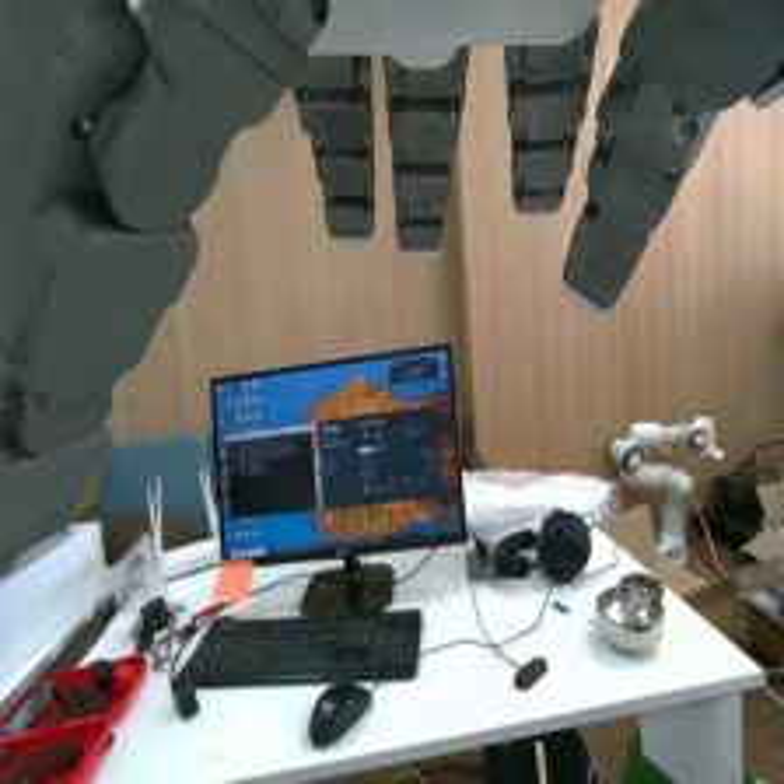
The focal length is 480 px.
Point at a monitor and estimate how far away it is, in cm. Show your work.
Location: (348, 460)
Endpoints: (219, 470), (457, 453)
Apparent span = √((457 − 219)² + (470 − 453)²) = 239 px
Actual span ≈ 53.1 cm
Distance = focal length × actual span ÷ apparent span = 480 × 53.1 ÷ 239 = 106.6 cm
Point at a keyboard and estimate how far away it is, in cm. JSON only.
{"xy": [372, 645], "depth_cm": 88.2}
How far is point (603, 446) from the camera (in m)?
2.677
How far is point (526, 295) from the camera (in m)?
2.562
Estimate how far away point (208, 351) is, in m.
2.709
